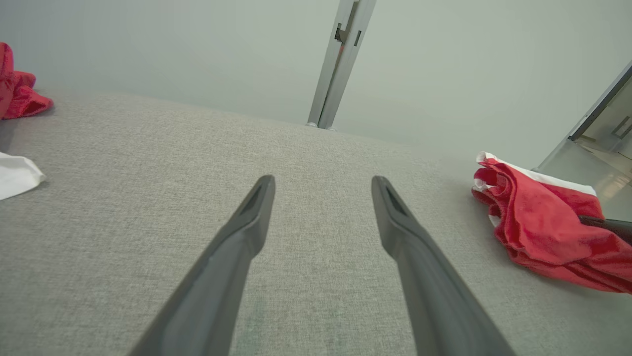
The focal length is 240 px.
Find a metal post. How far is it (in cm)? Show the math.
Position in the image: (337, 64)
Edge pixels: (324, 57), (353, 66)
Apparent size = √((353 - 324)² + (66 - 57)²) = 30 px
Actual size ≈ 7.7 cm
Depth = focal length × actual size / apparent size = 240 × 7.7 / 30 = 61.6 cm
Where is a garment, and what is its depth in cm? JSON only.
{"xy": [538, 225], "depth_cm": 23.8}
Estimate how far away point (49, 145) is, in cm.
20.4
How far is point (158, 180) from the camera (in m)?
0.205
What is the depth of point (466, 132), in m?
0.820
